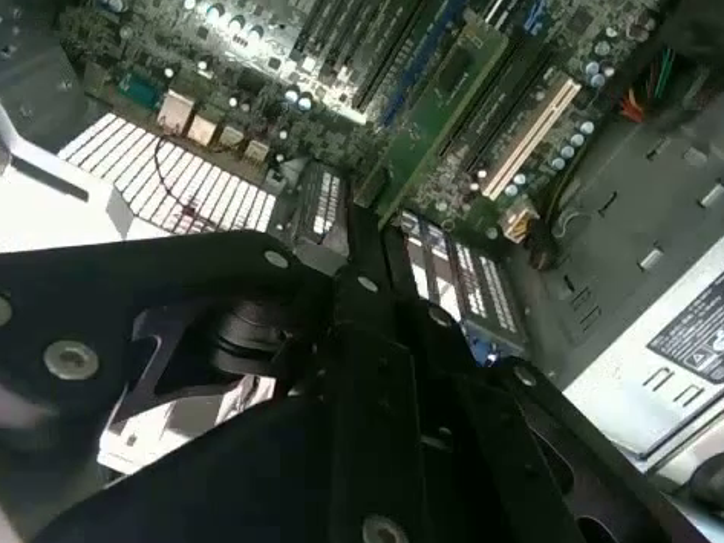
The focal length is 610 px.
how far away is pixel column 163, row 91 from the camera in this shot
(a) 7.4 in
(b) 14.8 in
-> b
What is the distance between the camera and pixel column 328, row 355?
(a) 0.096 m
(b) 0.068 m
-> a
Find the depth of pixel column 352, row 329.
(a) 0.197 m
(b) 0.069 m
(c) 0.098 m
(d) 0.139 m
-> c
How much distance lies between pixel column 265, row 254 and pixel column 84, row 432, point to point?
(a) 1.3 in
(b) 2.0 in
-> b
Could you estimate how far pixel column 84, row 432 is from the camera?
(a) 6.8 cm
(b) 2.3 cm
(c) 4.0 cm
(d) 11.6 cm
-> a
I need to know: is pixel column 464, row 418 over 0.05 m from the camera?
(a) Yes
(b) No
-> a
